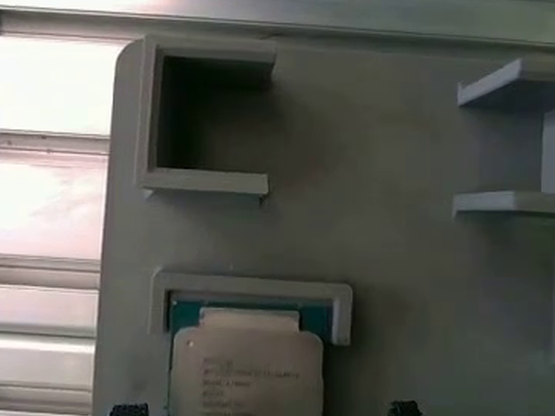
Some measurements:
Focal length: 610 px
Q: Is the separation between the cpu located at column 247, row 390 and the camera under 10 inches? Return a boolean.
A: true
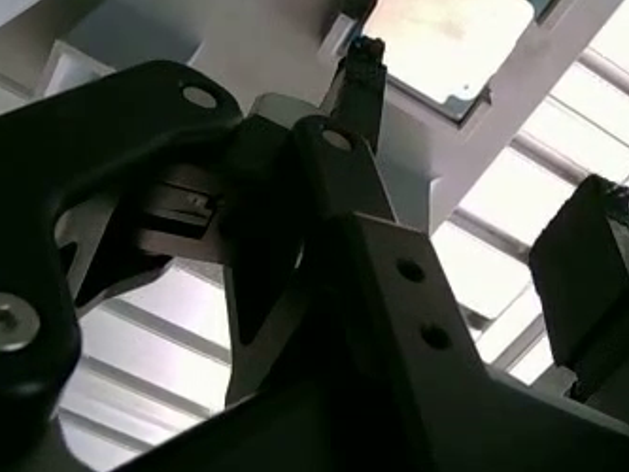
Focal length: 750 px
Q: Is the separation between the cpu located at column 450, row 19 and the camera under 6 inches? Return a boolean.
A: false
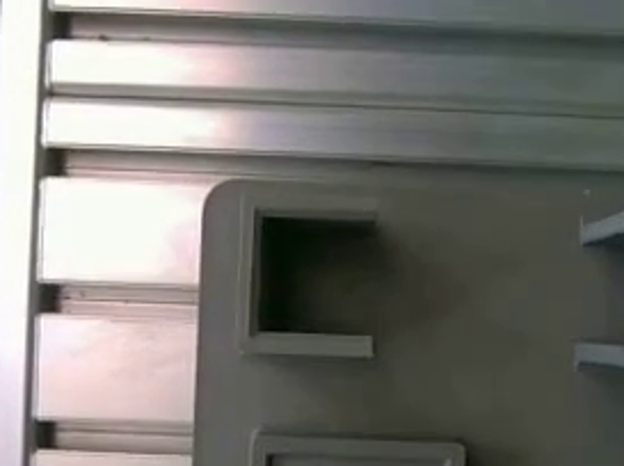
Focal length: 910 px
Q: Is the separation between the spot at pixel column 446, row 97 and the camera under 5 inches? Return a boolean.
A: false
